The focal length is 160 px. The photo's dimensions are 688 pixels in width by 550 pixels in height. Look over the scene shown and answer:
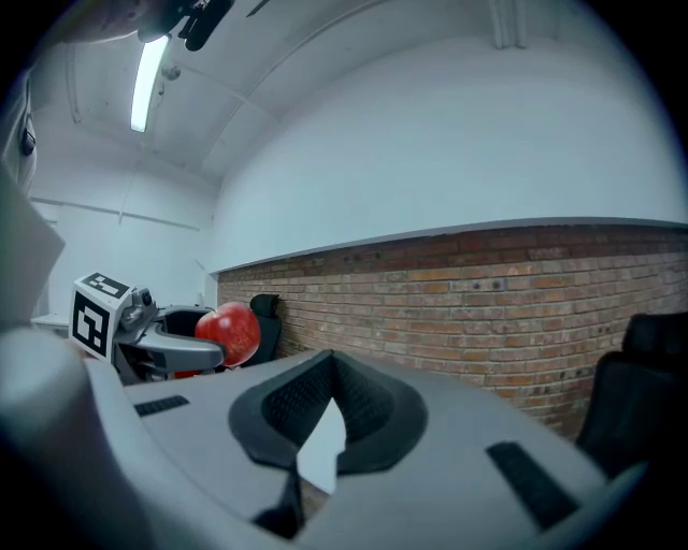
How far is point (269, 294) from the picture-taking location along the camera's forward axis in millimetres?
1109

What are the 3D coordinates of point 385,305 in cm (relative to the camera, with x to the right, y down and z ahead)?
(20.4, 15.4, 76.2)

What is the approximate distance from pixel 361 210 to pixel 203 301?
8.259ft

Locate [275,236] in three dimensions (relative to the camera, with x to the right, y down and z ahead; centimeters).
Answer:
(-45.3, -25.0, 103.6)

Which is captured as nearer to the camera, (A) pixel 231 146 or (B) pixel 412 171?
(B) pixel 412 171

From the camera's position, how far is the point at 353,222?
2.379 ft

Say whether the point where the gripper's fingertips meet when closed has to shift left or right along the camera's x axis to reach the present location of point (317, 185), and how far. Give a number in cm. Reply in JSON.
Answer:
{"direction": "left", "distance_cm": 13.9}

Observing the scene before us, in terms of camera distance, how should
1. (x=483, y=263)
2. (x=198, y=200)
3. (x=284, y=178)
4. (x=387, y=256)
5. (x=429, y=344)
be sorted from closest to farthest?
(x=483, y=263) < (x=429, y=344) < (x=387, y=256) < (x=284, y=178) < (x=198, y=200)

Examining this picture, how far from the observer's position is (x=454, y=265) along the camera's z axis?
1.996 ft

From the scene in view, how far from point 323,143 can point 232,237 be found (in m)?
1.261

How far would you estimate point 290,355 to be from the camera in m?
1.089

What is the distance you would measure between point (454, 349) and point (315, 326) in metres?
0.763

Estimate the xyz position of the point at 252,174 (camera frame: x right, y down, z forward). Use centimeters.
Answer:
(-94.1, -103.0, 140.3)

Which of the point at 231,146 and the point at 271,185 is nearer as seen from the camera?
the point at 271,185

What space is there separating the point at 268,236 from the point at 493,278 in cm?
130.7

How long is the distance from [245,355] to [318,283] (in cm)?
83.2

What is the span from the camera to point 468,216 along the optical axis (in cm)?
47.4

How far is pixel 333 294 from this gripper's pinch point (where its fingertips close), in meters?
0.826

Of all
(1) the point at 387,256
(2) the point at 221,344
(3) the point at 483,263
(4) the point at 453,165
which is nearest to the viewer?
(2) the point at 221,344

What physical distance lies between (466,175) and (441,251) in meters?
0.326

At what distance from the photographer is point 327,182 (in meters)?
0.824

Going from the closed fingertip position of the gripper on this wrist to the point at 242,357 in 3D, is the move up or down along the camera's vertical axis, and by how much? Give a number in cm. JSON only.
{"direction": "down", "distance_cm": 4.6}

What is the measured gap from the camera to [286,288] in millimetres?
1161

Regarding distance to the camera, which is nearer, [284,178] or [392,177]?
[392,177]

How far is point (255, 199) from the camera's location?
1268 mm

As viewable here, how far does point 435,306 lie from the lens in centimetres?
63.6

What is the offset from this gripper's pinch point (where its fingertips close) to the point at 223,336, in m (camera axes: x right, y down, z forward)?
(-0.124, 0.016, 0.041)
